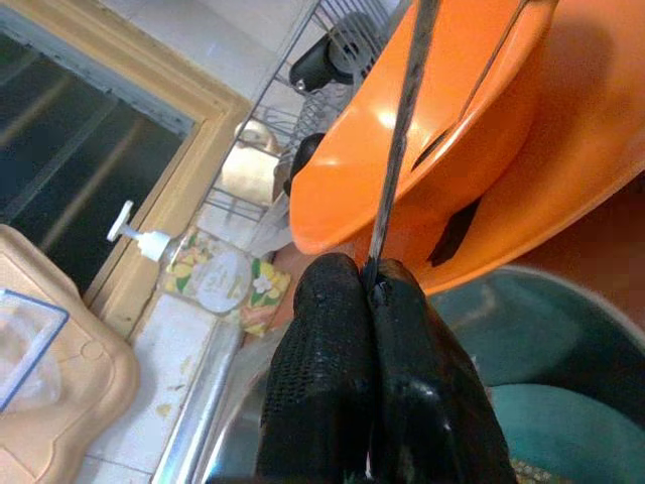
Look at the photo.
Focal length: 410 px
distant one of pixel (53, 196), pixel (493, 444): Pixel (53, 196).
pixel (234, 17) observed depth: 775 mm.
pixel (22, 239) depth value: 483 mm.
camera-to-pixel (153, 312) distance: 497 mm.
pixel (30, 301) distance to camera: 399 mm.
